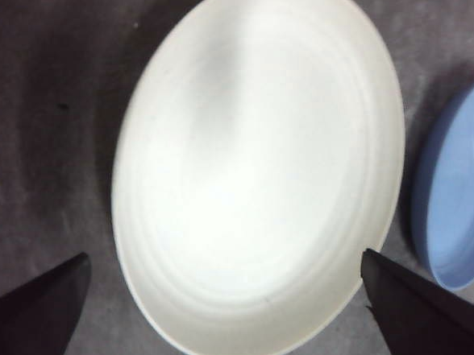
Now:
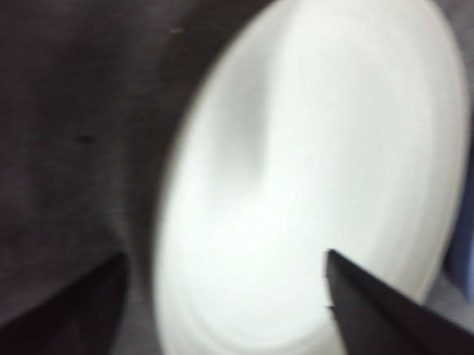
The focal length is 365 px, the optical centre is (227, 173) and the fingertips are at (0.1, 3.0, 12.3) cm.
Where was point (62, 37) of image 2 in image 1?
[44, 28]
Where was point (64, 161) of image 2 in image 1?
[47, 123]
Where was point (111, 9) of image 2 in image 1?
[83, 8]
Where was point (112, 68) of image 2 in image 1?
[84, 53]
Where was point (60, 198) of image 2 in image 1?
[43, 152]
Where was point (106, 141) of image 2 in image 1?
[79, 109]
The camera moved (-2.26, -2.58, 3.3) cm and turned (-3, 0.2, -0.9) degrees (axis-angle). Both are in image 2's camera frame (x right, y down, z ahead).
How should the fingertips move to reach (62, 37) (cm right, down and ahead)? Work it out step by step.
In image 1: (44, 28)
Lens distortion: small
Corrected for the turn = (44, 28) rotated by (3, -0.2, 0.9) degrees = (41, 2)
Parallax in y = 2 - 37 = -35 px
Pixels from centre = 2 - 173 = -171 px
Depth = (focal length * move down - pixels from centre * move ahead) / parallax = (365 * (-2.58) - (-171) * 3.3) / (-35) = (-941.7 - (-564.3)) / (-35) = -377.4 / (-35) = 10.8 cm
Right of the camera = (x - centre x) * depth / focal length = (62 - 227) * 10.8 / 365 = -4.9 cm
Down from the camera = (y - centre y) * depth / focal length = (37 - 173) * 10.8 / 365 = -4.0 cm
Offset = (right, down, depth) - fingertips = (-4.9, -4.0, 10.8) - (0.1, 3.0, 12.3) = (-5.0, -7.0, -1.5) cm
Between the fingers? no
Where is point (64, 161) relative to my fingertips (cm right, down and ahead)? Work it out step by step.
In image 1: (47, 123)
Lens distortion: small
Corrected for the turn = (47, 123) rotated by (3, -0.2, 0.9) degrees = (45, 100)
Parallax in y = 100 - 161 = -61 px
Pixels from centre = 100 - 173 = -73 px
Depth = (focal length * move down - pixels from centre * move ahead) / parallax = (365 * (-2.58) - (-73) * 3.3) / (-61) = (-941.7 - (-240.9)) / (-61) = -700.8 / (-61) = 11.5 cm
Right of the camera = (x - centre x) * depth / focal length = (64 - 227) * 11.5 / 365 = -5.1 cm
Down from the camera = (y - centre y) * depth / focal length = (161 - 173) * 11.5 / 365 = -0.4 cm
Offset = (right, down, depth) - fingertips = (-5.1, -0.4, 11.5) - (0.1, 3.0, 12.3) = (-5.2, -3.4, -0.8) cm
Between the fingers? no
